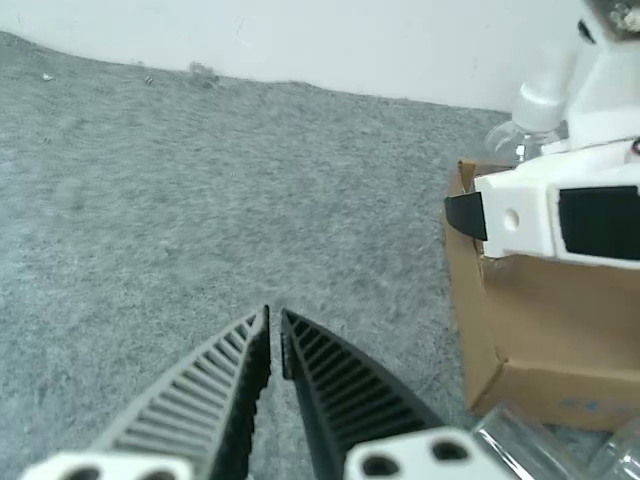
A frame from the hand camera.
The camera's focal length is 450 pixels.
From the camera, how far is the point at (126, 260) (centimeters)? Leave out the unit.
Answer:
35.4
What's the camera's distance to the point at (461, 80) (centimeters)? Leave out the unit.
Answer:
54.1
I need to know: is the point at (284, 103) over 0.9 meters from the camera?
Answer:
no
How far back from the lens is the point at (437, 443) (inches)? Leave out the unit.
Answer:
2.9
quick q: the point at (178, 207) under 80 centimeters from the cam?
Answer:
yes
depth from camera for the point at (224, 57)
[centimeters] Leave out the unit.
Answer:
56.5
